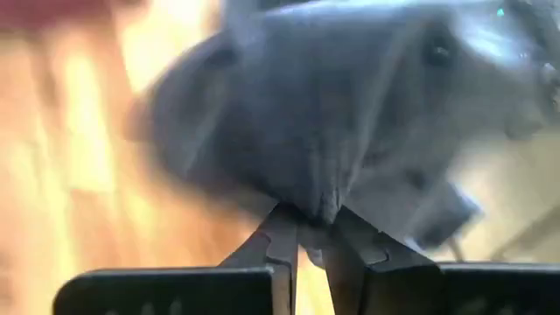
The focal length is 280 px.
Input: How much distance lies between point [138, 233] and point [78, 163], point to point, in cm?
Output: About 9.8 cm.
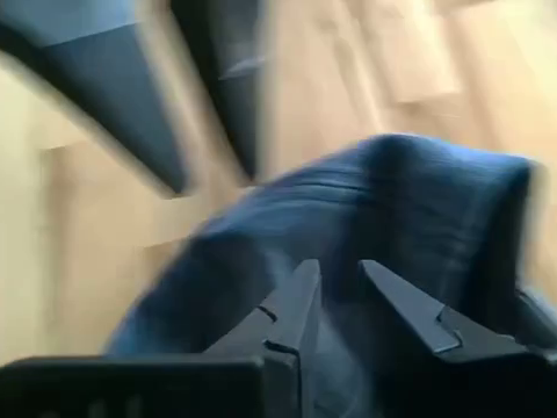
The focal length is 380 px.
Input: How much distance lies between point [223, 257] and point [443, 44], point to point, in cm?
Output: About 16.8 cm.
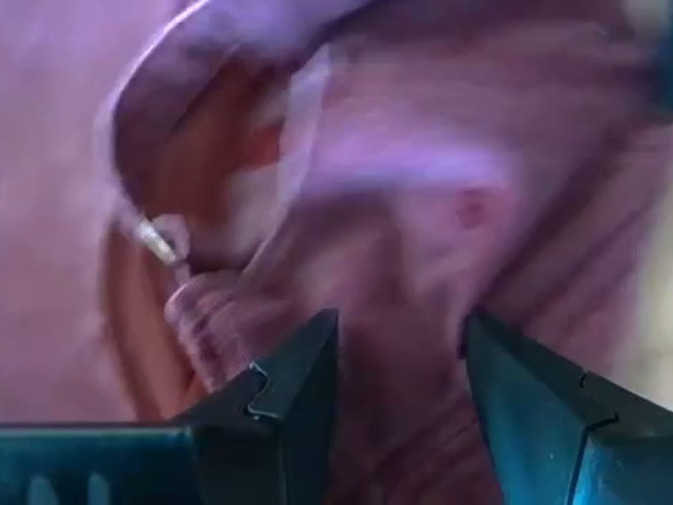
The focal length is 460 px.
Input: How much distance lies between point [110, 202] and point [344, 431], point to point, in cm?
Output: About 8.7 cm.
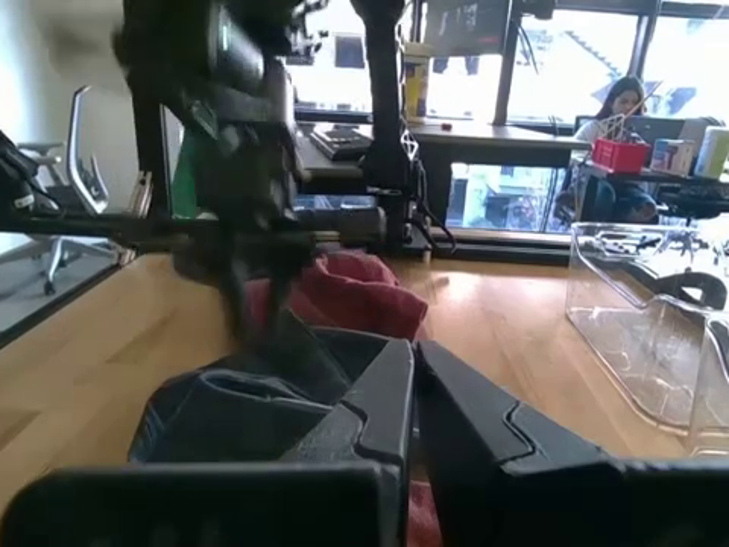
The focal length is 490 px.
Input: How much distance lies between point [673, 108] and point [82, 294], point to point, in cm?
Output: About 385.9 cm.
